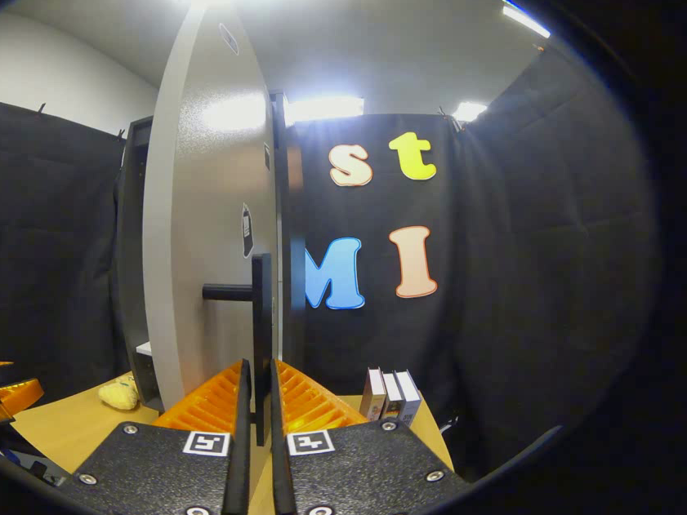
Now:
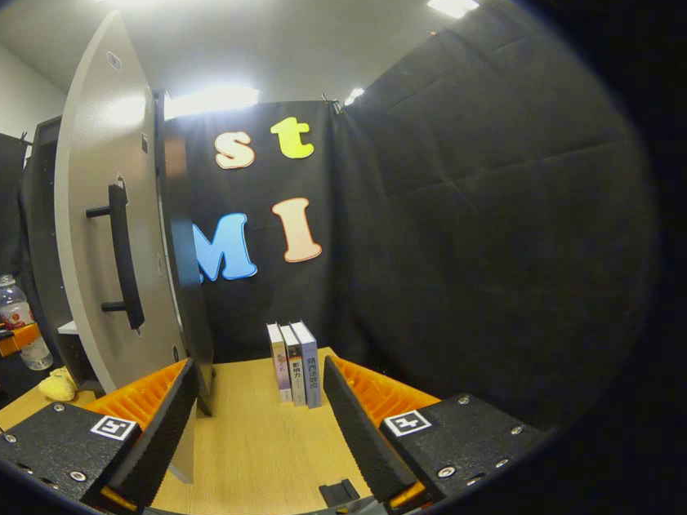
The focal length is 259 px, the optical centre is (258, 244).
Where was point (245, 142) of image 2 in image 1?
[362, 157]
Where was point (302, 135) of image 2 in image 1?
[423, 154]
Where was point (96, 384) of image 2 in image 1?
[159, 403]
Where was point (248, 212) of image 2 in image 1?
[363, 237]
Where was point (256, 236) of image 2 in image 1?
[368, 264]
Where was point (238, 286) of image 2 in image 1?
[341, 317]
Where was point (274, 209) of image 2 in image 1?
[392, 236]
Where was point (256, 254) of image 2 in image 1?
[366, 284]
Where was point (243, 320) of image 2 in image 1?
[339, 352]
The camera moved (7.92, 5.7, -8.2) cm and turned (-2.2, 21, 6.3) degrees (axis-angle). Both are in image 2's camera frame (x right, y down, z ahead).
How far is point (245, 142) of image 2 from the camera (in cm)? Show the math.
In image 1: (362, 157)
Lens distortion: too large to triangulate
Estimated depth ~ 107.9 cm
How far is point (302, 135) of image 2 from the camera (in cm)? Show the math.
In image 1: (423, 154)
Lens distortion: too large to triangulate
Estimated depth ~ 106.9 cm
